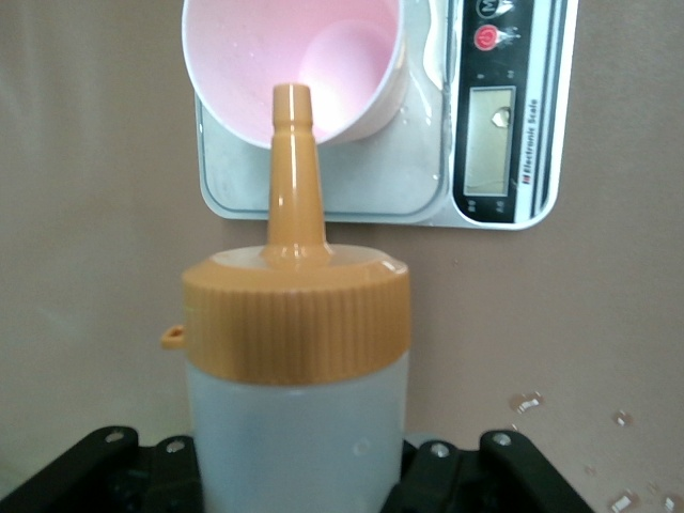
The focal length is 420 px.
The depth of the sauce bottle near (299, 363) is 74 millimetres.
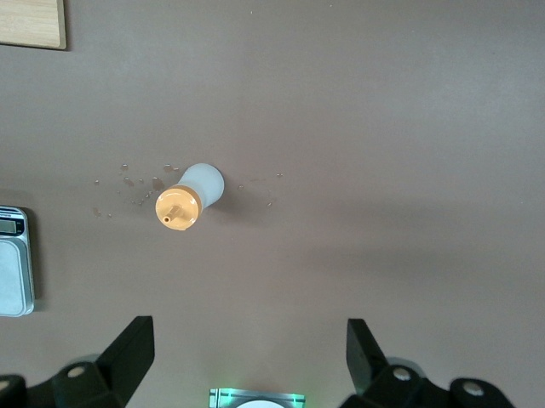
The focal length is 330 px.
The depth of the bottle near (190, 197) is 401 millimetres.
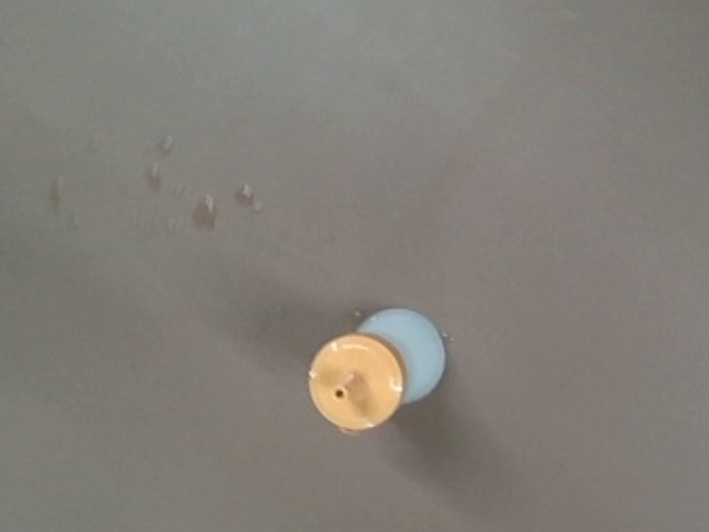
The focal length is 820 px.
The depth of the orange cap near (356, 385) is 451 millimetres.
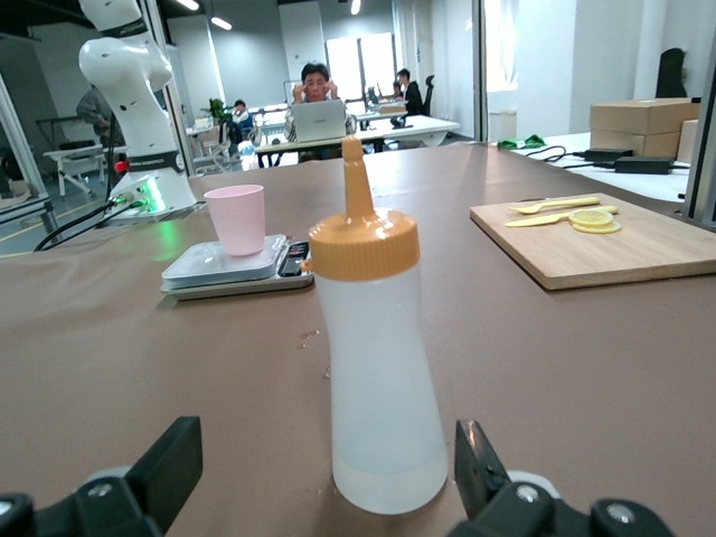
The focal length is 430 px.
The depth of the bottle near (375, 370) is 212 millimetres.
